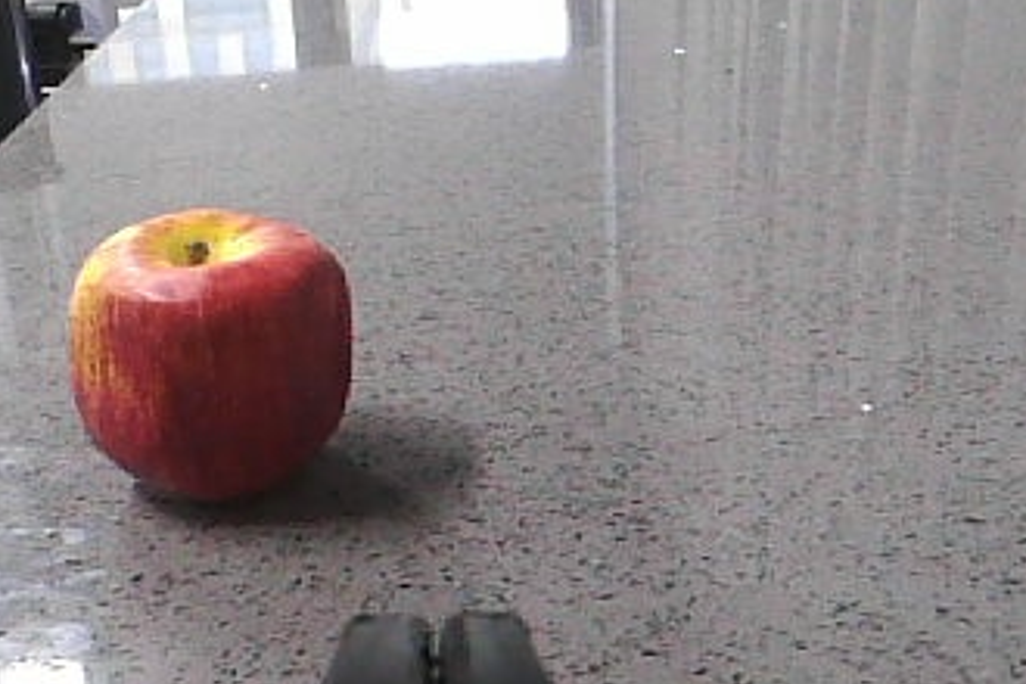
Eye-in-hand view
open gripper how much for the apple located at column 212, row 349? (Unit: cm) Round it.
7 centimetres
